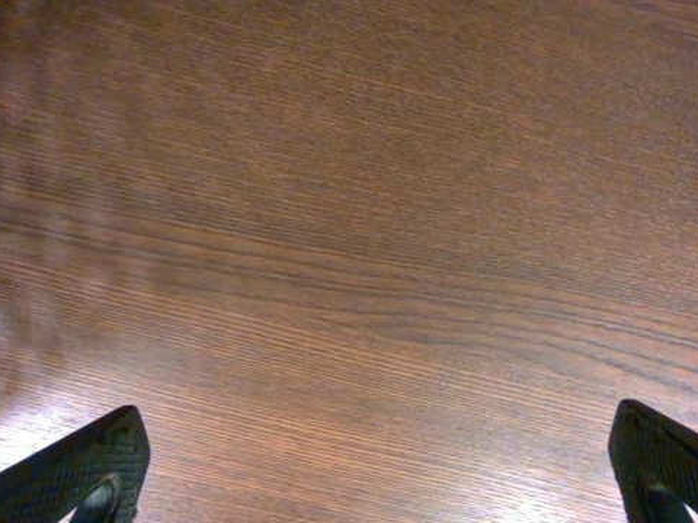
Query: Which is the more distant of point [138, 442] and point [505, 299]?
Result: Point [505, 299], it's more distant.
Query: Is point [390, 114] less than 20 in away from where the picture was taken?
Result: yep
Query: Give the 3D distance separating point [185, 361] and point [390, 114]. No need to be exact.
Result: Around 6 in.
Query: Could you tell me how far apart point [198, 451] and point [602, 291] really are? No need to be exact.
Result: Around 9 in.
Query: Next, the distance between point [138, 442] and point [210, 134]. No need to be exact.
Result: About 6 in.
